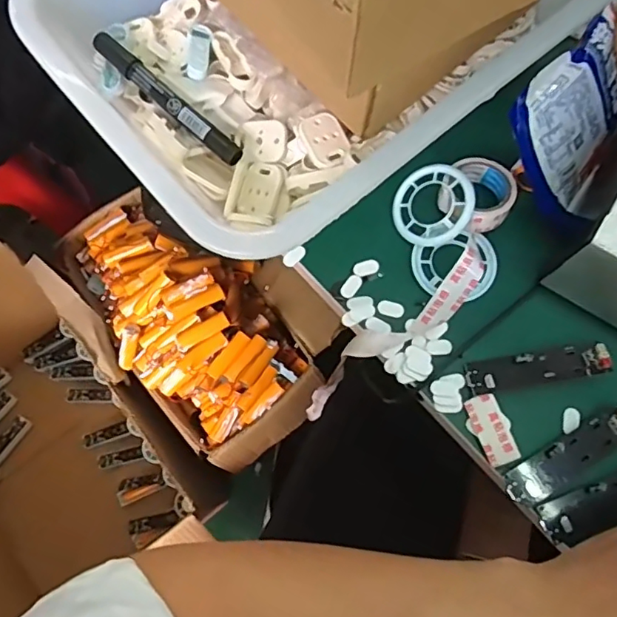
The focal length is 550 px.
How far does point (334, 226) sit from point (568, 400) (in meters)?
0.197

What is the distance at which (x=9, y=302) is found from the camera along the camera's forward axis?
0.947 metres

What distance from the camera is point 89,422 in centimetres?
104.6

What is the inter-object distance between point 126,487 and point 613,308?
89.6 cm

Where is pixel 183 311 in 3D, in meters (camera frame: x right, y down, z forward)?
(-0.164, 0.004, 0.719)

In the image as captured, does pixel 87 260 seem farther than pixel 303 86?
Yes

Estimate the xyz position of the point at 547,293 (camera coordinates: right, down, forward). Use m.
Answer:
(0.166, -0.011, 0.379)

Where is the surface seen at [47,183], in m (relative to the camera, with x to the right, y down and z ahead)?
(-0.543, -0.260, 1.140)

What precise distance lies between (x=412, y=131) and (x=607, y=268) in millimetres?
140

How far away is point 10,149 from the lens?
72.5 cm

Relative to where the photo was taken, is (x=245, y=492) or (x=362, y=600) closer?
(x=362, y=600)

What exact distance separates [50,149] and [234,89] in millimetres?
863

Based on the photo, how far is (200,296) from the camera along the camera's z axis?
0.719 m

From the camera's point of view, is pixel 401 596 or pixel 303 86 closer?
pixel 401 596

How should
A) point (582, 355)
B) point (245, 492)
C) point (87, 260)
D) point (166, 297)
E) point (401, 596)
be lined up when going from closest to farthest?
point (401, 596), point (582, 355), point (166, 297), point (87, 260), point (245, 492)

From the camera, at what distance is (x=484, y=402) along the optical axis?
0.354 m

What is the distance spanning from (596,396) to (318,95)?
27.7cm

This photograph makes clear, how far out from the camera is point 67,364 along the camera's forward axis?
3.494 feet

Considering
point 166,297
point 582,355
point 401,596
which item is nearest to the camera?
point 401,596

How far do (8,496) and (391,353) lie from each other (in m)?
0.934

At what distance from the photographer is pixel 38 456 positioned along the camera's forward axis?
103.1cm

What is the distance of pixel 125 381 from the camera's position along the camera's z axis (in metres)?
0.794

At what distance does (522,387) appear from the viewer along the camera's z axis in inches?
14.12
